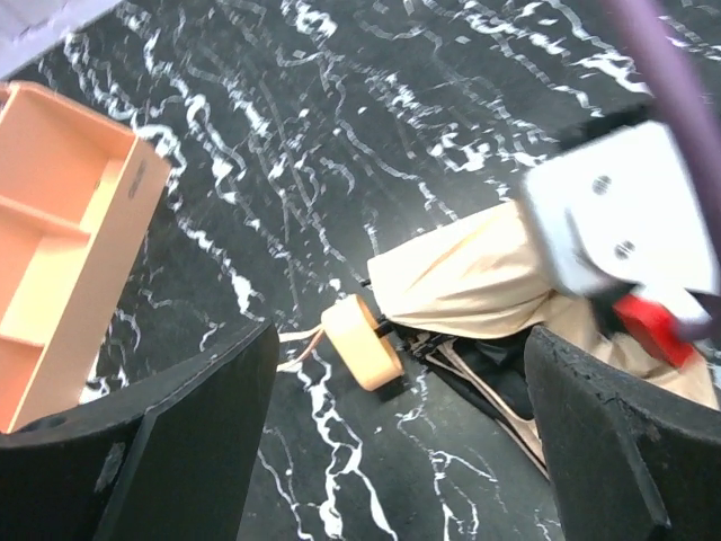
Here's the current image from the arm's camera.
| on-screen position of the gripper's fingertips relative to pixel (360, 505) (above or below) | above |
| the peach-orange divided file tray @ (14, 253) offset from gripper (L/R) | 27.1 cm to the left |
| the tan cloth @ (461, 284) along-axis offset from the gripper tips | 7.5 cm |
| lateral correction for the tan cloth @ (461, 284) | right |
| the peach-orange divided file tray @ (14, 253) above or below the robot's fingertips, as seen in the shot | above |
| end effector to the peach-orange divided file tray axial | 14.5 cm |
